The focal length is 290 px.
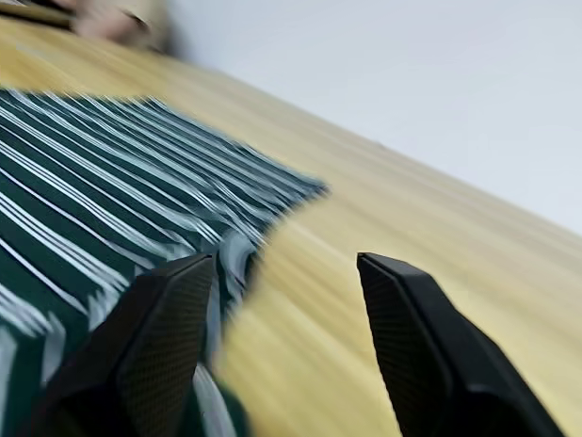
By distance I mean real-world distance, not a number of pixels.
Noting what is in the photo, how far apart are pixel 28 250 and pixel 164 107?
1.161 ft

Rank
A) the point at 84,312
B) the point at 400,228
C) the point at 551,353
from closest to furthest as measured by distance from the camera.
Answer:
the point at 84,312
the point at 551,353
the point at 400,228

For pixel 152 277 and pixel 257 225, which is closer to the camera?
pixel 152 277

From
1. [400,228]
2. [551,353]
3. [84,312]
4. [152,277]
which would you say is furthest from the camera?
[400,228]

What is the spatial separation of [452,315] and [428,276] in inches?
0.53

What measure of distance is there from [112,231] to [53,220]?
0.109 ft

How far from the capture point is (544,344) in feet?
0.723

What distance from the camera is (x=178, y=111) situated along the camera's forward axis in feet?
1.491

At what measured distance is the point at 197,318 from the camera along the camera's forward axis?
0.280 ft

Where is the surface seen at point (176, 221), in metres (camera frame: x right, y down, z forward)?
(-0.084, 0.003, 0.209)

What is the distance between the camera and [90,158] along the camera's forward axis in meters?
0.247

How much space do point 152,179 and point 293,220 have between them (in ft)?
0.425

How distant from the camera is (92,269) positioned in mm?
150

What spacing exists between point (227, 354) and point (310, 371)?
0.138 feet

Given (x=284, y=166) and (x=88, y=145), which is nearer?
(x=88, y=145)

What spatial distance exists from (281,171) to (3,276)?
0.284 metres

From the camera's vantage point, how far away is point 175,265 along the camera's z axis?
0.082 metres

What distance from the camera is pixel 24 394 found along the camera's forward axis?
0.312 ft

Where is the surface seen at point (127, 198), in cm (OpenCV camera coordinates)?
(-12.3, -1.5, 21.5)

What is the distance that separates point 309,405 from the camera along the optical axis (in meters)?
0.125

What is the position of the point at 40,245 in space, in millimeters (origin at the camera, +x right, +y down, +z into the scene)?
(-137, 15, 153)

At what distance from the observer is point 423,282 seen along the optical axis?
70 mm
